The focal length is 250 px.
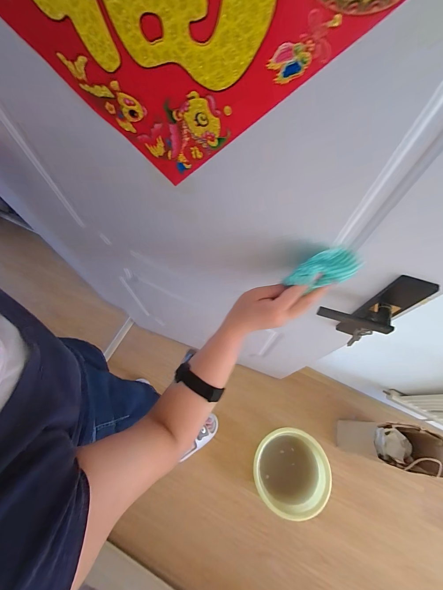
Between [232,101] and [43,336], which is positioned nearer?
[232,101]

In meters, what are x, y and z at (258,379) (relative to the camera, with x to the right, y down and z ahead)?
(0.205, 0.463, 1.374)

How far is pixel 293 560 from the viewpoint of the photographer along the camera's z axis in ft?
3.45

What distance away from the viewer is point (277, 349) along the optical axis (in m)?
0.95

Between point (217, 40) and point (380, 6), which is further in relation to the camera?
point (217, 40)

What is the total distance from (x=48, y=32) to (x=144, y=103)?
100mm

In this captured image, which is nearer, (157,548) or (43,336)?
(43,336)

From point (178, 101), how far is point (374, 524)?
1.61 m

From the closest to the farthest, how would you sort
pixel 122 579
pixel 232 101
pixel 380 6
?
1. pixel 380 6
2. pixel 232 101
3. pixel 122 579

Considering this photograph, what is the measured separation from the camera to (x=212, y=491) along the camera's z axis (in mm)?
1133

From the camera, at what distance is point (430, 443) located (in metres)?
0.95

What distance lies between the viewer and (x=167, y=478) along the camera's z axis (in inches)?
44.60

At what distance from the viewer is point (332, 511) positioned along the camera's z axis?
1.11 meters

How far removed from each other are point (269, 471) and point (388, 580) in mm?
589

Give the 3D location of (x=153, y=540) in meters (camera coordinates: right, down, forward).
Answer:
(-0.281, 1.013, 1.029)

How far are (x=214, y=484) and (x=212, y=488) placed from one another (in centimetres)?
1.8

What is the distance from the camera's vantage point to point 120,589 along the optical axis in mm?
845

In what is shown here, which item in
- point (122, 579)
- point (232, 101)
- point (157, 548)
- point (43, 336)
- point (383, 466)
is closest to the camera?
point (232, 101)

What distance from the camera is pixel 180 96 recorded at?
0.807 feet

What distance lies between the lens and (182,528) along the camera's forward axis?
106.4 cm

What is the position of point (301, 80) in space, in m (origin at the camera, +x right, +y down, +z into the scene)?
(0.065, -0.174, 0.203)

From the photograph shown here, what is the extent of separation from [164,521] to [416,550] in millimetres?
1054

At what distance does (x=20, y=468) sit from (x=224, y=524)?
1276 mm
